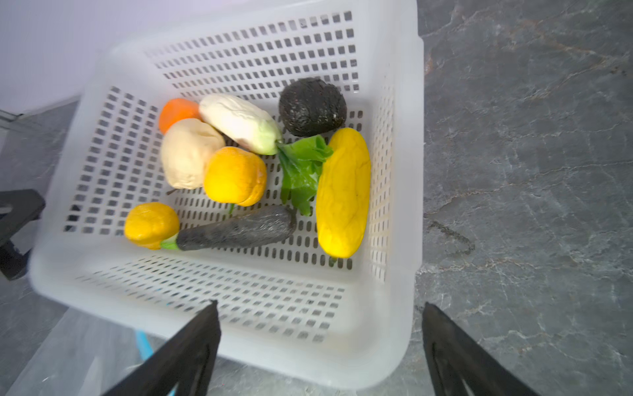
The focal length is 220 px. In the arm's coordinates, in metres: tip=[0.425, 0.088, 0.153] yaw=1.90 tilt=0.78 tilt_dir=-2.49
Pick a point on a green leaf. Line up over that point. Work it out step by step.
Green leaf: pixel (304, 155)
Spot straight below the gripper: (356, 283)
Offset right in the image ≈ -0.037 m
Offset up in the image ≈ 0.108 m
Image right, in the arm's axes = (cos(yaw), sin(yaw)) = (cos(1.90), sin(1.90)) = (-0.323, 0.946)
Image up, in the arm's axes = (-sin(yaw), cos(yaw)) = (-0.946, -0.323)
Move = offset right * image right + offset up * image up = -0.037 * (-0.323, 0.946) + 0.108 * (-0.946, -0.323) = (-0.090, -0.070) m
Target = tip + move = (0.425, 0.088) + (-0.090, -0.070) = (0.335, 0.018) m
Distance to move = sqrt((-0.090)^2 + (-0.070)^2) = 0.114 m
Lined up before the move (within 0.02 m)? 0.114 >= 0.02, so no
